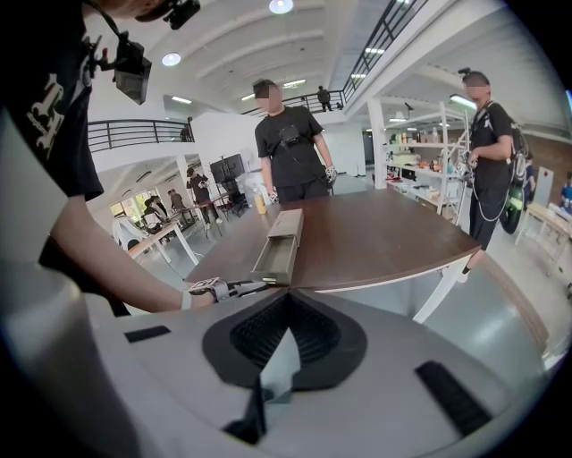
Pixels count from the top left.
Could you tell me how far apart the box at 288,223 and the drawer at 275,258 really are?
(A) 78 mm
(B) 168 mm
(B) 168 mm
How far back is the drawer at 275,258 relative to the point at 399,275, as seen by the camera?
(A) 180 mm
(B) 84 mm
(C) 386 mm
(A) 180 mm
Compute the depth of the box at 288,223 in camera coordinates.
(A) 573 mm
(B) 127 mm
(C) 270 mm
(A) 573 mm
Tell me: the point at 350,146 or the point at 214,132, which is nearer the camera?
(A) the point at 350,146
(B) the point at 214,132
(B) the point at 214,132
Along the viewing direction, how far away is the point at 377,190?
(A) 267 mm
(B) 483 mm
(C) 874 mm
(C) 874 mm
